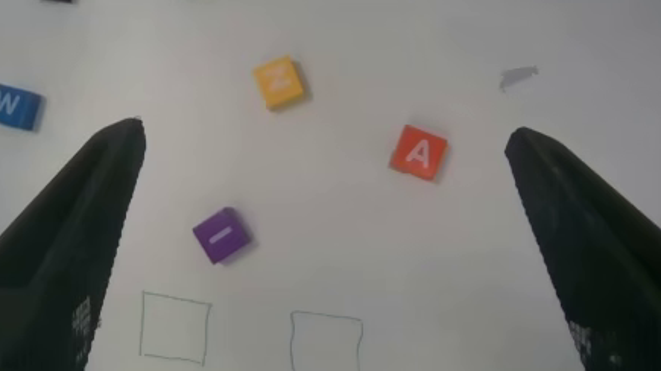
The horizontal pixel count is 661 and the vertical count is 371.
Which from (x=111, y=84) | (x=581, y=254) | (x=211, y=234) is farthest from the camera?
(x=111, y=84)

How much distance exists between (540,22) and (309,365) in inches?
11.52

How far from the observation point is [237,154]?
0.359m

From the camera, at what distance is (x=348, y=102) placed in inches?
14.11

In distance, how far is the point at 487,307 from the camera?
13.81 inches

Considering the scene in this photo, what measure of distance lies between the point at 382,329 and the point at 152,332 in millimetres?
165

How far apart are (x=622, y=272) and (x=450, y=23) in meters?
0.308

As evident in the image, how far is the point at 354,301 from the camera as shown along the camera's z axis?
35.3cm

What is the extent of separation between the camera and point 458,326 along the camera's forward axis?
35.0 centimetres

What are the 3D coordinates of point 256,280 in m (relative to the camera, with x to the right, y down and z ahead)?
(-0.054, 0.068, 0.355)

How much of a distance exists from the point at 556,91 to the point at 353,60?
14.4 cm

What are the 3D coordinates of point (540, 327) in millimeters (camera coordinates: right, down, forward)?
(140, 95, 349)

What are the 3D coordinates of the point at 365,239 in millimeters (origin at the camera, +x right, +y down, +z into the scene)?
(24, 38, 354)

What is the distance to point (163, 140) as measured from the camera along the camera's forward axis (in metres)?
0.360

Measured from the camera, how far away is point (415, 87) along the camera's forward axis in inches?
14.09

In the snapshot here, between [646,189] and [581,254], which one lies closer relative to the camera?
[581,254]

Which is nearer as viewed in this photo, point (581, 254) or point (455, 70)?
point (581, 254)

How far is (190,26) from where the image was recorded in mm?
363

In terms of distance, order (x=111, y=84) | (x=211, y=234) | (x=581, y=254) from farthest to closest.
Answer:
1. (x=111, y=84)
2. (x=211, y=234)
3. (x=581, y=254)

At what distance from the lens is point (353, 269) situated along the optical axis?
0.354 meters

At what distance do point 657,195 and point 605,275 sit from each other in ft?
1.036

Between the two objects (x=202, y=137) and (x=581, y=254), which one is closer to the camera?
(x=581, y=254)

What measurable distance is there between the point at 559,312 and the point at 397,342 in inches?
4.36
